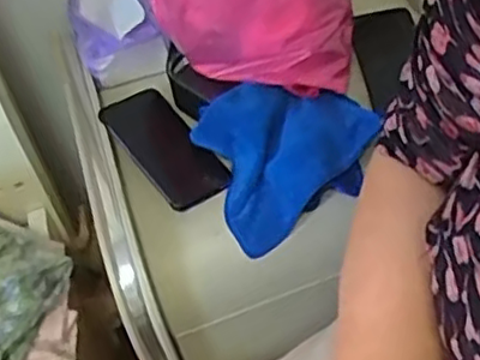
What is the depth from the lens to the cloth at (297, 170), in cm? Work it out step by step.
Opposite edges: (223, 216), (379, 115)
True span across the view ≈ 19.7 cm
Span in pixels = √((379 − 223)² + (216 − 115)²) = 186 px
Focal length ≈ 760 px
Depth = focal length × true span / span in pixels = 760 × 19.7 / 186 = 80.5 cm
